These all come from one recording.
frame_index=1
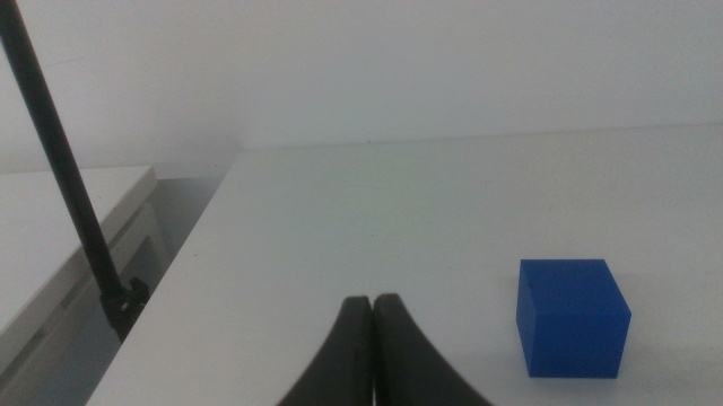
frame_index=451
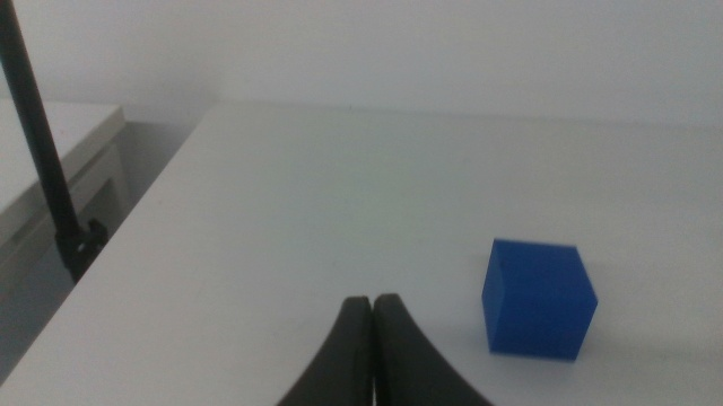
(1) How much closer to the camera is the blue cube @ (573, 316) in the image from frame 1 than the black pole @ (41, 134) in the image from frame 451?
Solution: 115 mm
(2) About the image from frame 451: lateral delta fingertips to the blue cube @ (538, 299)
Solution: right by 93 mm
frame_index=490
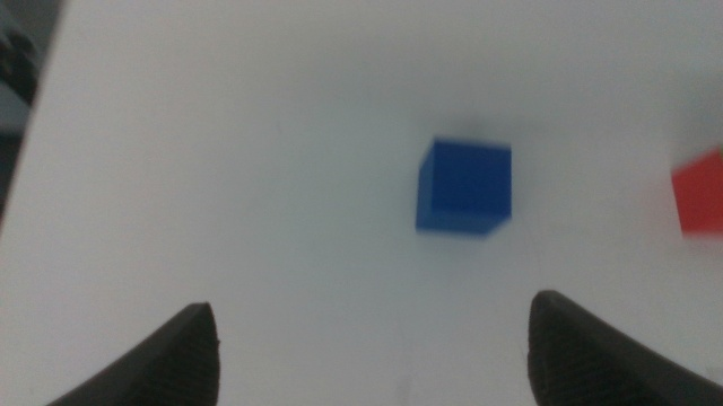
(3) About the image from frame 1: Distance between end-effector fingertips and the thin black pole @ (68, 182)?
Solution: about 378 mm
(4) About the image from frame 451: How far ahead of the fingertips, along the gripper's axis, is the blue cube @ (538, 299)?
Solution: about 143 mm
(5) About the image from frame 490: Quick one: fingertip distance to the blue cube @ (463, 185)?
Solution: about 202 mm
